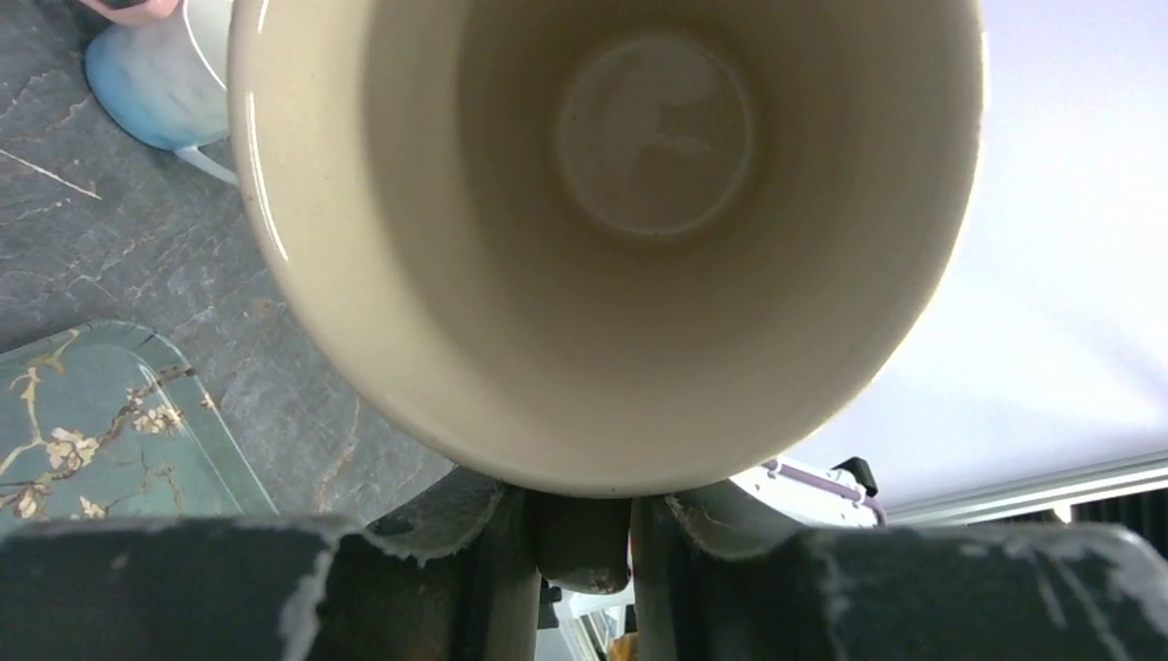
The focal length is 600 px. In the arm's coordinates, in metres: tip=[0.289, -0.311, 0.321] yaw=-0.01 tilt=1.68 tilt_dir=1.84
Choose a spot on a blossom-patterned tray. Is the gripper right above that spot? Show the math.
Blossom-patterned tray: at (119, 448)
Spot straight below the gripper: left of the picture
Error right in the picture ≈ 0.034 m
Error up in the picture ≈ 0.131 m
Picture right, in the arm's axes = (cos(yaw), sin(yaw)) = (cos(-0.01), sin(-0.01)) = (1.000, -0.010)
Picture up, in the arm's axes = (-sin(yaw), cos(yaw)) = (0.010, 1.000)
Move = error right · picture right + error up · picture up = 0.034 · (1.000, -0.010) + 0.131 · (0.010, 1.000) = (0.035, 0.131) m
Goal = tip + move = (0.289, -0.311) + (0.035, 0.131) = (0.324, -0.180) m
Length of the move = √(0.035² + 0.131²) = 0.136 m
Lined up (within 0.02 m)? 0.136 ≥ 0.02, so no
